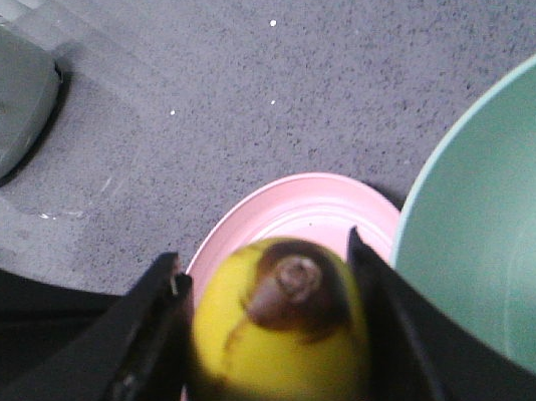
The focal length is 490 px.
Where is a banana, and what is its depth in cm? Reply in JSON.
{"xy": [278, 333], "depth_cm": 7.7}
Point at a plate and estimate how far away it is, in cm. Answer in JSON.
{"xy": [316, 208], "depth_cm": 34.0}
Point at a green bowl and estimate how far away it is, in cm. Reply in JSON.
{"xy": [488, 244], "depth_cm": 21.3}
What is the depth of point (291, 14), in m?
0.48
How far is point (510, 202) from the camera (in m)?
0.21
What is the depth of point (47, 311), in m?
0.15
